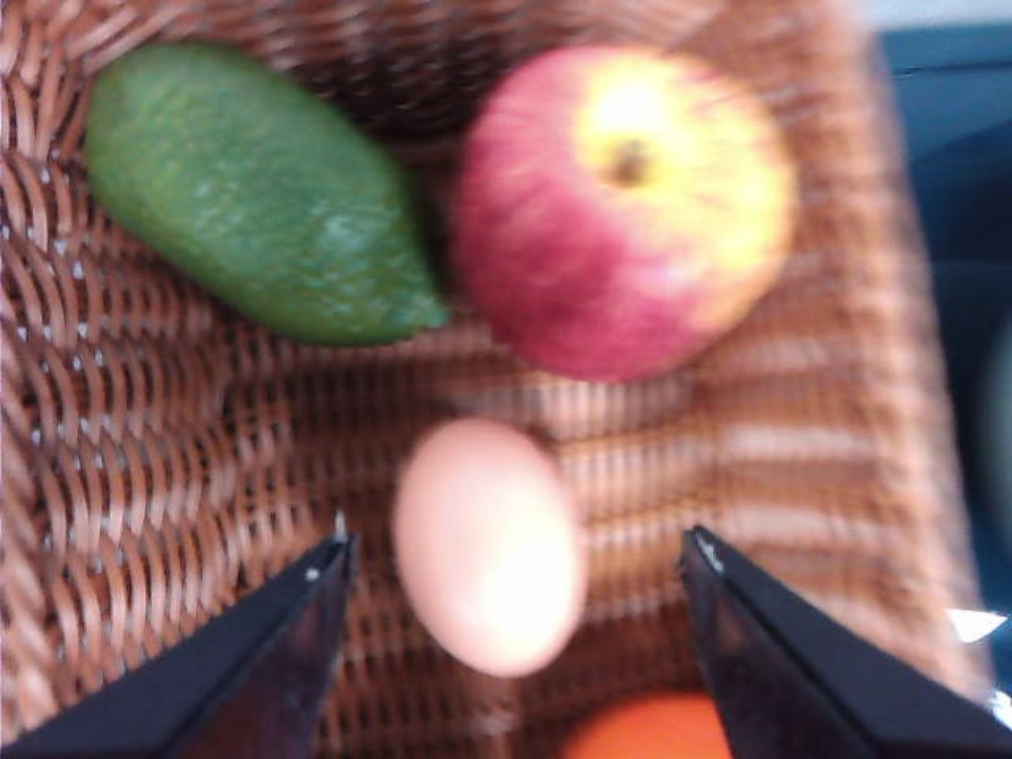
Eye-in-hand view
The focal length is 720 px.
Which horizontal direction in the camera image points from the green avocado toward the red-yellow apple: left or right?
Answer: right
With a barrier placed midway between the green avocado and the red-yellow apple, which side of it in the image, right or left, would the arm reach to grab the red-yellow apple?
Answer: right
Starting from the middle of the photo, should the arm slide right or left to avoid the basket at column 184, row 446?
Answer: right
